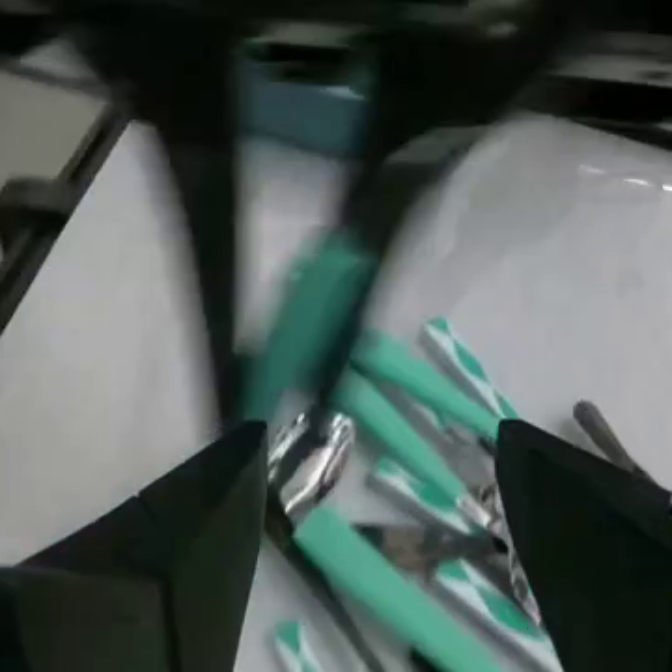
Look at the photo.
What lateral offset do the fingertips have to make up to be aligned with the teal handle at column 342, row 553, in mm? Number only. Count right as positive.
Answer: -3
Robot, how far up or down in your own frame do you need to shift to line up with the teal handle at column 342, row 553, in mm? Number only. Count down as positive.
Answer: 105
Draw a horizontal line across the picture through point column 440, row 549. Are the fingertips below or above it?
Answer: above
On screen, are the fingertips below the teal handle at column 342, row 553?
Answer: no
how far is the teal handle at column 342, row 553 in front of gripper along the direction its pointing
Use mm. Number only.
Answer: 94
